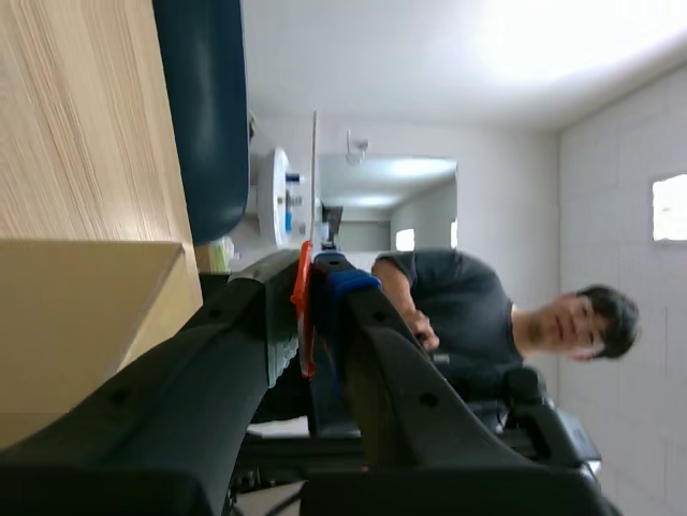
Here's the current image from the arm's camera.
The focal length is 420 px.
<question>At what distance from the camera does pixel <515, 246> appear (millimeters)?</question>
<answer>2800mm</answer>
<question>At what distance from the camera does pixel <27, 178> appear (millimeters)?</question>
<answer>241mm</answer>
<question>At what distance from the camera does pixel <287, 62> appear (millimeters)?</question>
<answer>2022mm</answer>
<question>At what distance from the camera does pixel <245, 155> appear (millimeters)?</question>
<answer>611mm</answer>
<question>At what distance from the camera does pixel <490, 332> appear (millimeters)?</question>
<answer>1125mm</answer>
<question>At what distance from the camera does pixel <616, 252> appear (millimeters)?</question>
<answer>2287mm</answer>
